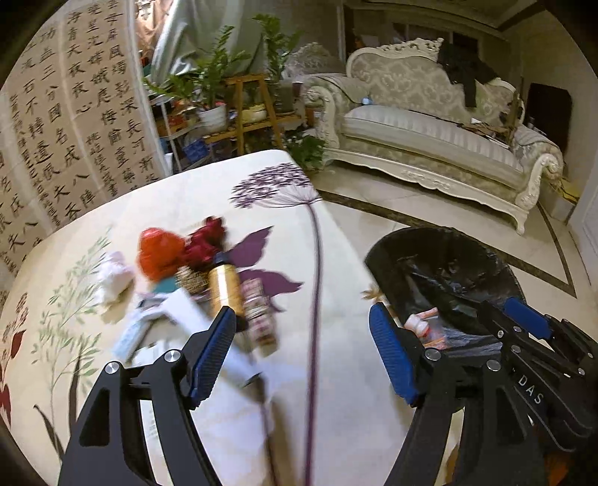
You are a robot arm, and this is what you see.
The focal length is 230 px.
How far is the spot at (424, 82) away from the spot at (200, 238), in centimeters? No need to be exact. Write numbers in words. two hundred six centimetres
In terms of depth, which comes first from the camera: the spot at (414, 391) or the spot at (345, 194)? the spot at (414, 391)
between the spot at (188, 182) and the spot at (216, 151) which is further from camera the spot at (216, 151)
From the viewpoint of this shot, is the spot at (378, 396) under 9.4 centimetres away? no
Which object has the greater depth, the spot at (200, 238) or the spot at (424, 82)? the spot at (424, 82)
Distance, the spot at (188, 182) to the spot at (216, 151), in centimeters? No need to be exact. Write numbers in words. one hundred twenty-two centimetres
